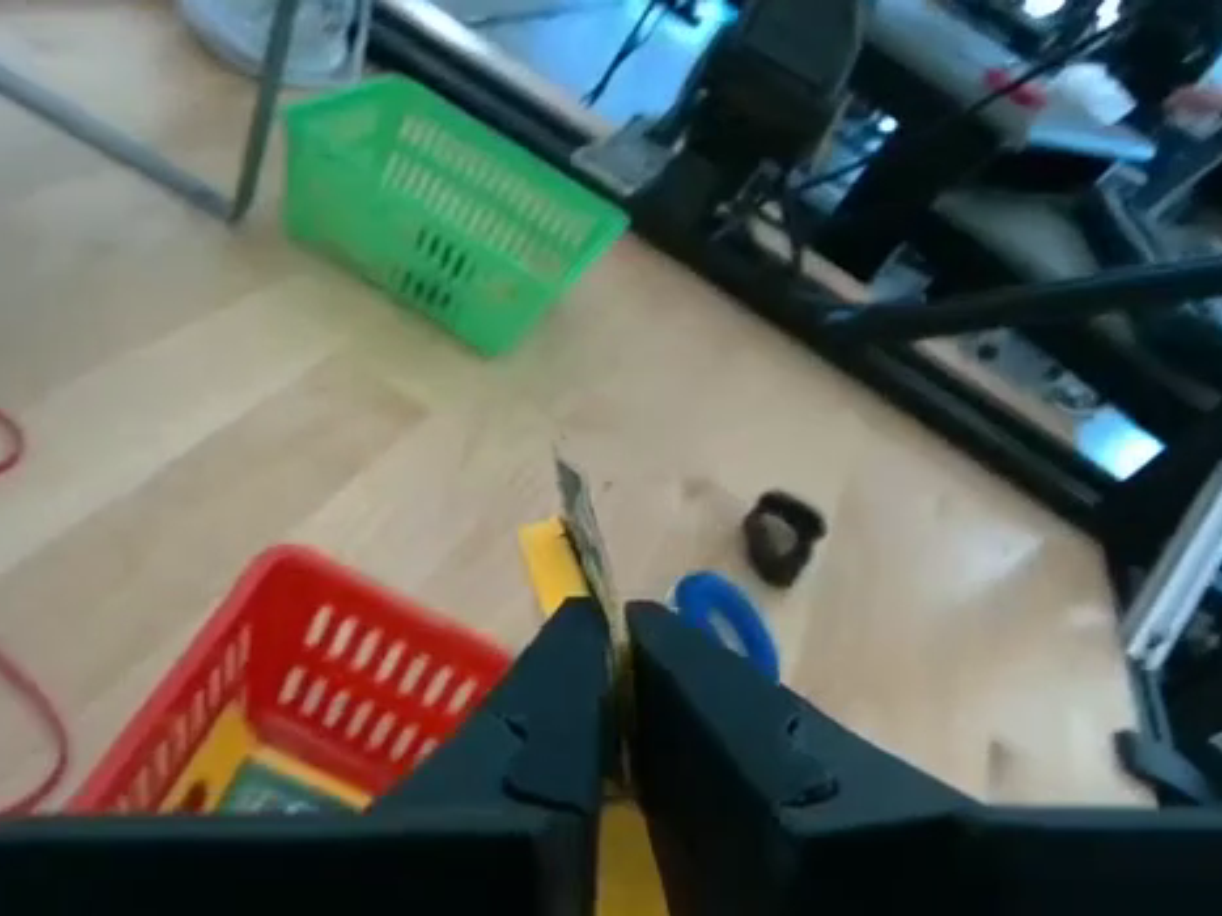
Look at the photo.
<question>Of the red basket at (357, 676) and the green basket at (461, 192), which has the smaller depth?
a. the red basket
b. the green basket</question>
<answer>a</answer>
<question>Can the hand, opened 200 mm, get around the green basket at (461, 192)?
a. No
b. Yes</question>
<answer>b</answer>
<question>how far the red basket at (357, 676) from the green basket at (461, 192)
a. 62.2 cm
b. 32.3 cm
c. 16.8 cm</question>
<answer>b</answer>
